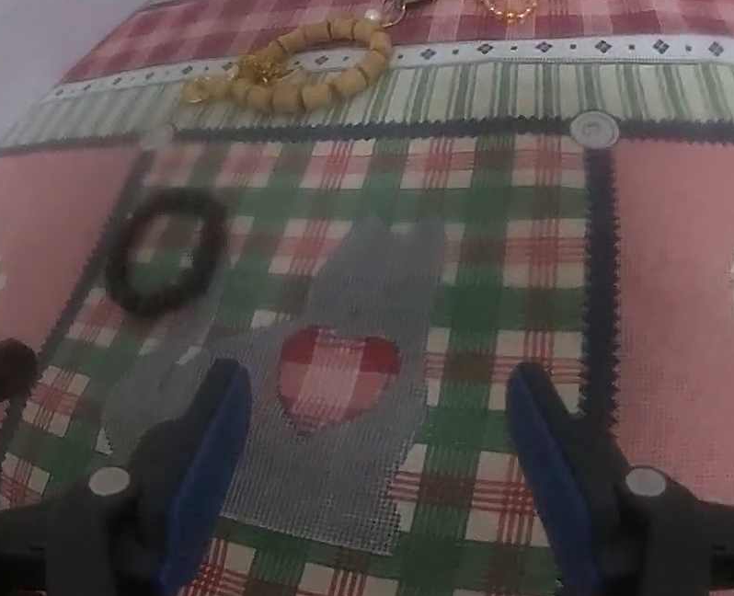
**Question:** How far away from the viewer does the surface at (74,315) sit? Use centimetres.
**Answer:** Approximately 26.2 cm.

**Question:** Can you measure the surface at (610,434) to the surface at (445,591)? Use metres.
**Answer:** Approximately 0.076 m.

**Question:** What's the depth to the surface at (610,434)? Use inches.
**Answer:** Approximately 7.1 in.

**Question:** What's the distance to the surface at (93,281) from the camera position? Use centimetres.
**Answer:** Approximately 27.1 cm.

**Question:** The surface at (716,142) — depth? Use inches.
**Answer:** Approximately 8.7 in.

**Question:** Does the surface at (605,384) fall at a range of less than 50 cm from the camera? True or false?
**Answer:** True.

